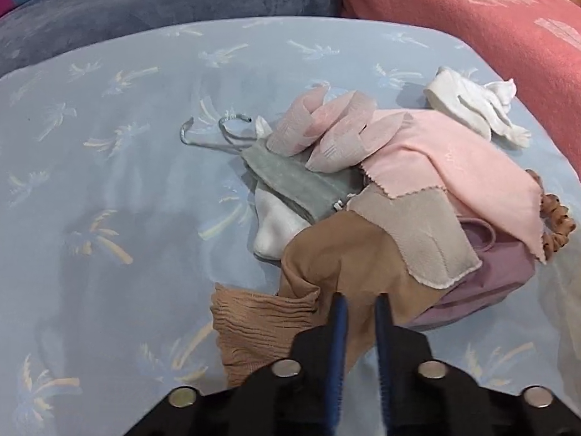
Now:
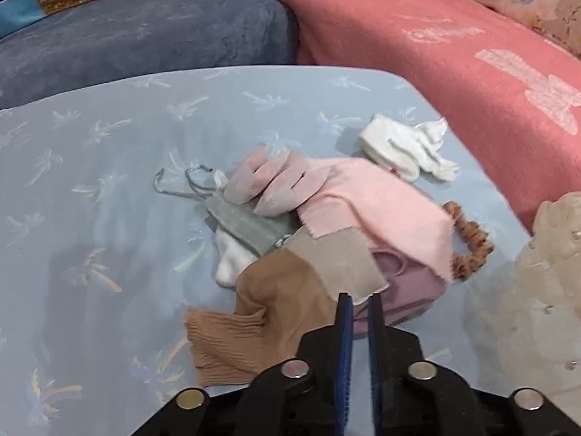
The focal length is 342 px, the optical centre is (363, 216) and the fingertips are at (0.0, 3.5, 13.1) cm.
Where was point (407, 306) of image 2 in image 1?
[497, 290]
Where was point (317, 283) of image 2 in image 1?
[396, 257]
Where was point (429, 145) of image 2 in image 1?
[500, 106]
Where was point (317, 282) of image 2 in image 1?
[397, 256]
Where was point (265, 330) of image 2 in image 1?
[317, 319]
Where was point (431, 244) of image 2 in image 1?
[523, 215]
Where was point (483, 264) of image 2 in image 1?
[565, 243]
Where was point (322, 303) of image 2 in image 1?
[402, 284]
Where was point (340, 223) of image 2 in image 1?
[422, 182]
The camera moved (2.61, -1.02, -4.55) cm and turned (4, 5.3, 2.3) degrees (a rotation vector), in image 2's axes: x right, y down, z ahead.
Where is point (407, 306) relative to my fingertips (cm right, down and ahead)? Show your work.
Same point in image 1: (497, 290)
Lens distortion: too large to triangulate
Depth by eye ≈ 20.6 cm
Right of the camera ≈ 2.7 cm
Down from the camera ≈ 5.6 cm
From the fingertips = (right, down, depth) − fingertips = (2.7, 5.6, 20.6) − (0.0, 3.5, 13.1) = (2.7, 2.1, 7.5) cm
Between the fingers? no
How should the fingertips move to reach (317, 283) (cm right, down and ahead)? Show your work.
Same point in image 1: (396, 257)
Lens distortion: small
Corrected for the turn = (396, 257) rotated by (-4, -5.3, -2.3) degrees = (367, 280)
Disparity in x = 367 − 317 = 50 px
Pixels from centre = 367 − 363 = 4 px
Depth = (focal length × move right − pixels from centre × move ahead) ÷ disparity = (342 × 2.61 − 4 × (-4.55)) ÷ 50 = (892.62 − (-18.2)) ÷ 50 = 910.82 ÷ 50 = 18.2 cm
Right of the camera = (x − centre x) × depth ÷ focal length = (317 − 363) × 18.2 ÷ 342 = -2.4 cm
Down from the camera = (y − centre y) × depth ÷ focal length = (283 − 216) × 18.2 ÷ 342 = 3.6 cm
From the fingertips = (right, down, depth) − fingertips = (-2.4, 3.6, 18.2) − (0.0, 3.5, 13.1) = (-2.4, 0.1, 5.1) cm
Between the fingers? no
